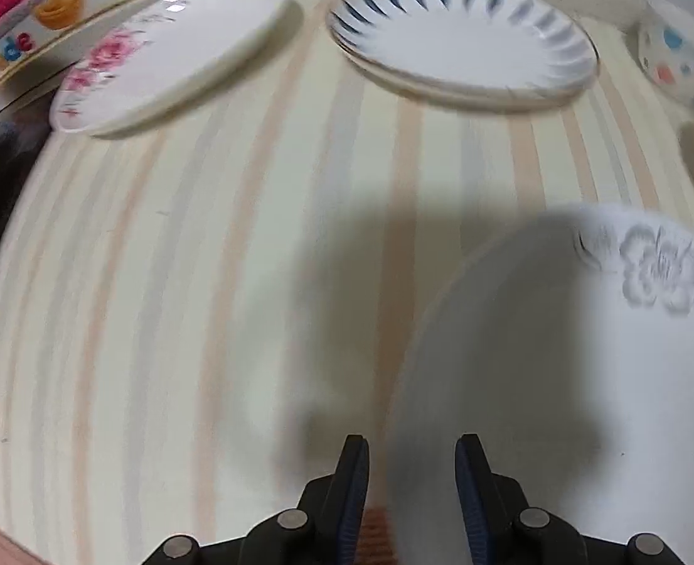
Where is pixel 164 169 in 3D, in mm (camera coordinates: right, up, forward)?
(-110, 70, 204)

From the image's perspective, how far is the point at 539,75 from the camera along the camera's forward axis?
20.7 centimetres

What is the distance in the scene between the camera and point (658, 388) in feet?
0.38

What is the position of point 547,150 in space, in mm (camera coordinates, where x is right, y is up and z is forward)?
(104, 76, 180)

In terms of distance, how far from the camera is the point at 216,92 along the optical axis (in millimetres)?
227

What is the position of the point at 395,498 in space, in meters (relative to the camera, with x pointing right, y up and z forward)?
(0.012, -0.059, 0.094)

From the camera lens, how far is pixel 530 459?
0.11 meters

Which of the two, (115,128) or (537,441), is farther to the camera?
(115,128)

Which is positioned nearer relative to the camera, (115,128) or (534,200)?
(534,200)

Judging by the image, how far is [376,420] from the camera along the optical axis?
138 millimetres

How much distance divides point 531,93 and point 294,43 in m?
0.17

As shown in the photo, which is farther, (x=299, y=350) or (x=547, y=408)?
(x=299, y=350)

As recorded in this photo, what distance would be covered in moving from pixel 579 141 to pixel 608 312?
0.378ft

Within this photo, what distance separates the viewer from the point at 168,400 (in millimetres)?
151

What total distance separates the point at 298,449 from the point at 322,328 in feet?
0.16

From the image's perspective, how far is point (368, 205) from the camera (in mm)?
175

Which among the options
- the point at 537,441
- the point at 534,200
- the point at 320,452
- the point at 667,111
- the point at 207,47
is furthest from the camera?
the point at 207,47

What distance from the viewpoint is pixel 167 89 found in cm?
21.4

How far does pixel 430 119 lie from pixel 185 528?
231mm

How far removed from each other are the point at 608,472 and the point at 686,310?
80 mm

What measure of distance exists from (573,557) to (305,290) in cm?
13.6

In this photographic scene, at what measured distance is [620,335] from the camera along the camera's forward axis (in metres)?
0.12

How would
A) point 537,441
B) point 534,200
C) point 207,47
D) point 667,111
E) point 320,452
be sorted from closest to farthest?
point 537,441 < point 320,452 < point 534,200 < point 667,111 < point 207,47
